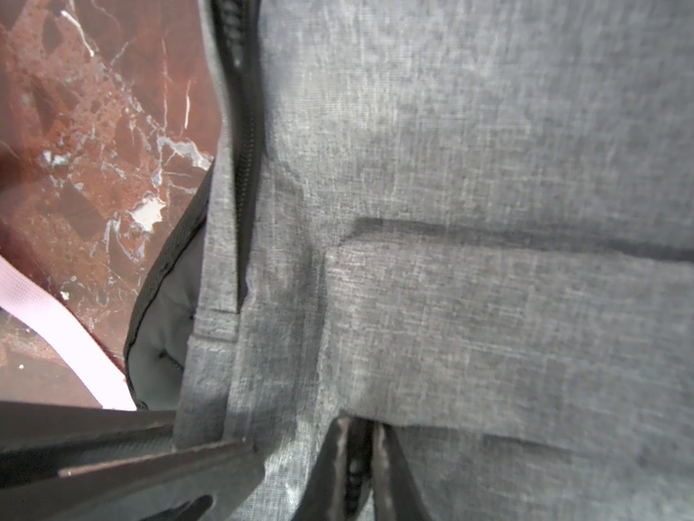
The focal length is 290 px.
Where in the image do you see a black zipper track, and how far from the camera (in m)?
(244, 179), 0.091 m

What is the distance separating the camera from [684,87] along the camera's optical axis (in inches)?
2.38

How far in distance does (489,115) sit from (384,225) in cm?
3.8

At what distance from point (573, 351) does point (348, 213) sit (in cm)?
7.2

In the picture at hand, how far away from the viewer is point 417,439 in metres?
0.087

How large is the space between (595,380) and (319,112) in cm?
10.2

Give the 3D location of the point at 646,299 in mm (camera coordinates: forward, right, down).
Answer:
(68, 73, 9)

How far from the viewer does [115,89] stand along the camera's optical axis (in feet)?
0.495

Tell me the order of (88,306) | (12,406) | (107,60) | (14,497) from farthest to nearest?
1. (88,306)
2. (107,60)
3. (12,406)
4. (14,497)

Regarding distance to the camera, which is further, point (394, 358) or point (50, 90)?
point (50, 90)

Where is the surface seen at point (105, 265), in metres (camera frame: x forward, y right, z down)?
(0.167, -0.133, 0.002)

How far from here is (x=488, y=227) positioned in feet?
0.262

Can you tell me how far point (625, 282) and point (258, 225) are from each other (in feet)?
0.331

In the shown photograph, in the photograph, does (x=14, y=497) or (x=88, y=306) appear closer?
(x=14, y=497)

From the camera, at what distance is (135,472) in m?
0.075

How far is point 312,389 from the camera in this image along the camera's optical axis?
104 mm

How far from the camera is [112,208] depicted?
0.160 metres

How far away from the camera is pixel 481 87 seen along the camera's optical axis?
0.071 meters
